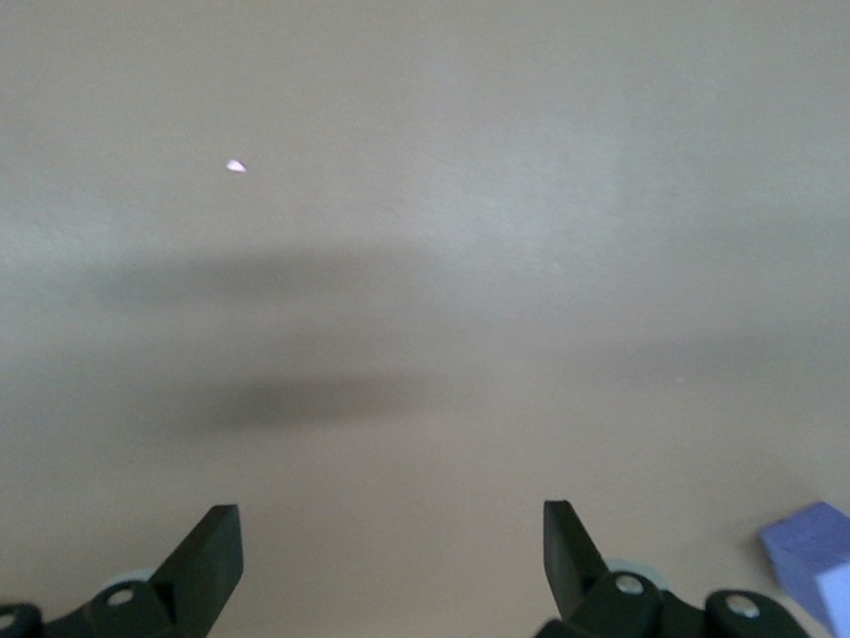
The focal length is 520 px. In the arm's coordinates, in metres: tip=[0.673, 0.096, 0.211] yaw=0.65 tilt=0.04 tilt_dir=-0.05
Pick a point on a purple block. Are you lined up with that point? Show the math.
Purple block: at (806, 545)
Going straight down, the gripper lands at: (400, 361)
Gap right in the image: about 0.301 m
Gap up in the image: about -0.143 m
Image right, in the arm's axes = (cos(yaw), sin(yaw)) = (cos(0.65), sin(0.65)) = (0.796, 0.605)
Image up, in the arm's axes = (-sin(yaw), cos(yaw)) = (-0.605, 0.796)
Move = gap right * image right + gap up * image up = 0.301 * (0.796, 0.605) + (-0.143) * (-0.605, 0.796) = (0.326, 0.068) m
New position = tip + move = (0.673, 0.096) + (0.326, 0.068) = (0.999, 0.164) m
Distance to move = sqrt(0.326^2 + 0.068^2) = 0.333 m
Lined up (within 0.02 m)? 0.333 >= 0.02, so no
